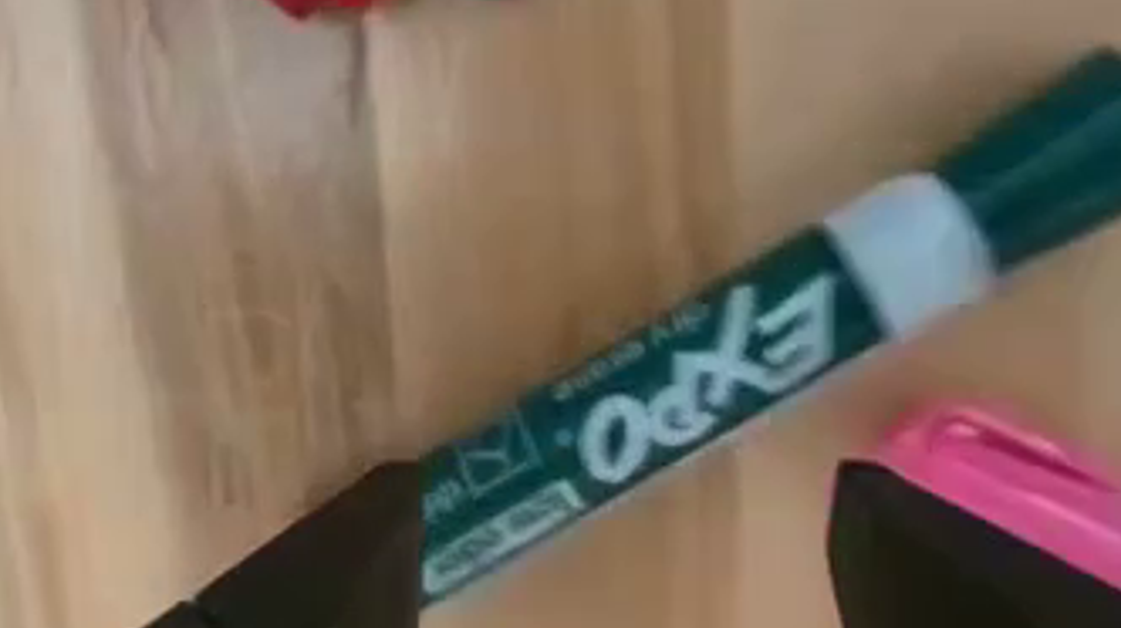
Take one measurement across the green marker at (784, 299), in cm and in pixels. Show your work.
Physical size ≈ 1.5 cm
Edges: (760, 256), (827, 373)
Size in pixels = √((827 - 760)² + (373 - 256)²) = 135 px
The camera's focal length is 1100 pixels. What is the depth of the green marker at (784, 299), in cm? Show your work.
Depth = focal length × physical size / size in pixels = 1100 × 1.5 / 135 = 12.2 cm
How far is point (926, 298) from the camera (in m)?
0.120
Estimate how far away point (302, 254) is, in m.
0.138
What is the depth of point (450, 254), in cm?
13.7
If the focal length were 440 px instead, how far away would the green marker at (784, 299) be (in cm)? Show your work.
Depth = focal length × physical size / size in pixels = 440 × 1.5 / 135 = 4.9 cm
